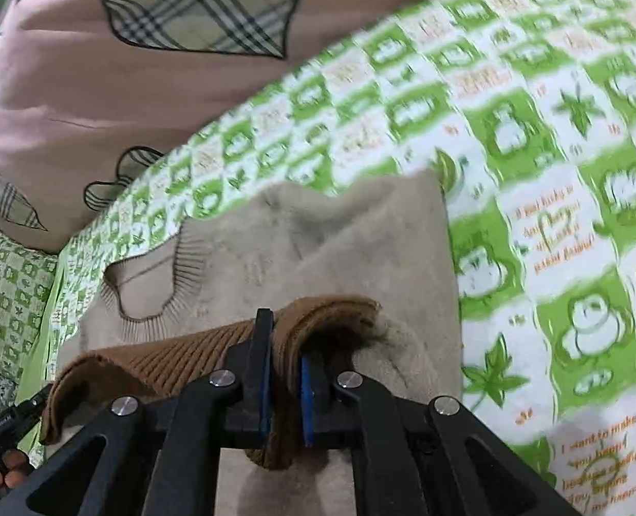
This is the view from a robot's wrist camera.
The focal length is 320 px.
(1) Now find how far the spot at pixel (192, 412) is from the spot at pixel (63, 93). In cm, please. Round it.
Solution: 42 cm
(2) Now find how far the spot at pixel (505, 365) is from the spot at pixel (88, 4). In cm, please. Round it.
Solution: 44 cm
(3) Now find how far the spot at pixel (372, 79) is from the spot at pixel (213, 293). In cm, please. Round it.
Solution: 20 cm
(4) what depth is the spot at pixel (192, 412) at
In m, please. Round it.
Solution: 0.07 m
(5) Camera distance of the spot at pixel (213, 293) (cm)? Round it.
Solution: 21 cm
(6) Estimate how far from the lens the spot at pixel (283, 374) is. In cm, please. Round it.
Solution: 10 cm
